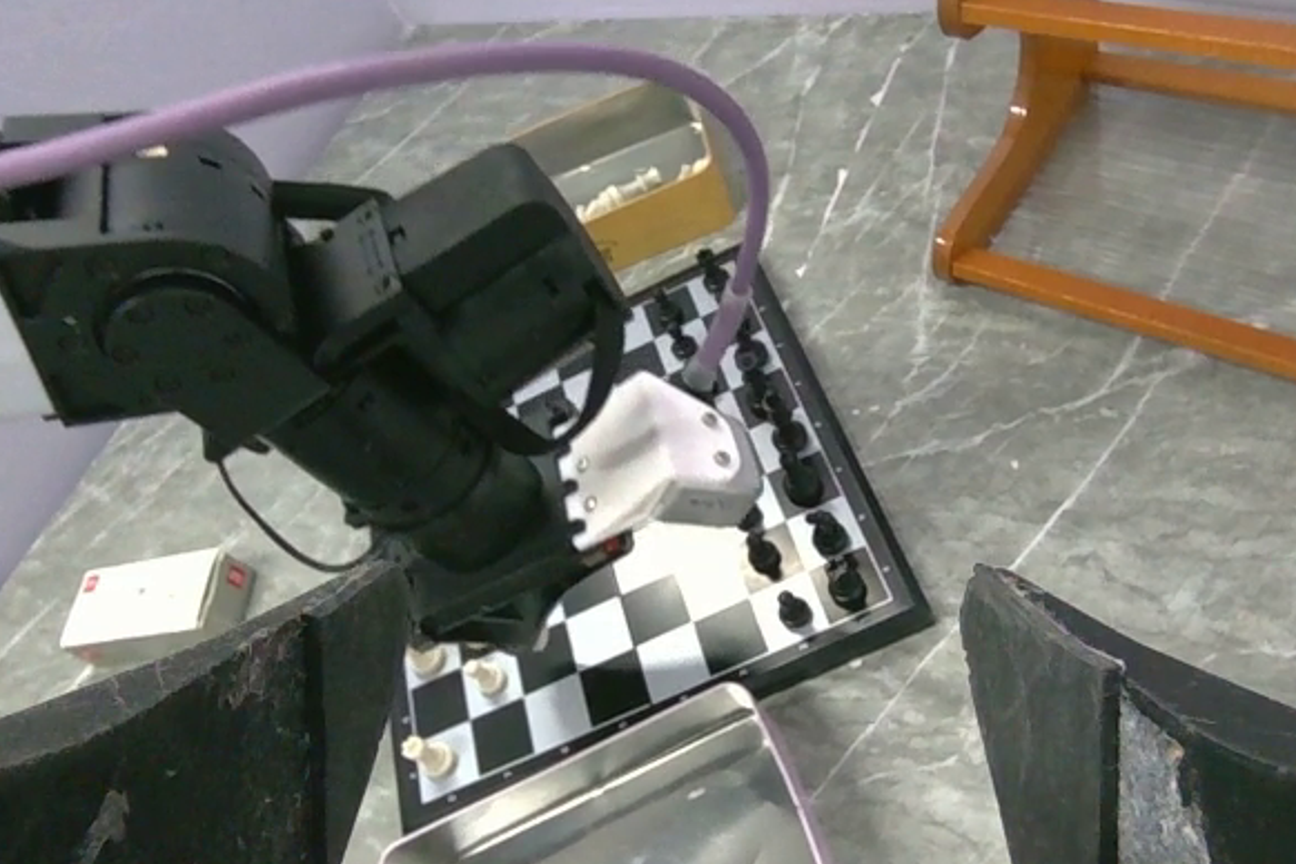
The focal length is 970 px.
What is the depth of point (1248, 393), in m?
0.475
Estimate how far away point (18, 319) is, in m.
0.239
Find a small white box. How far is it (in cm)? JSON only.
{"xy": [168, 602], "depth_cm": 58.7}
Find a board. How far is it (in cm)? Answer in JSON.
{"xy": [664, 624], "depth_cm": 49.2}
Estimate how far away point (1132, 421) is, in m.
0.487
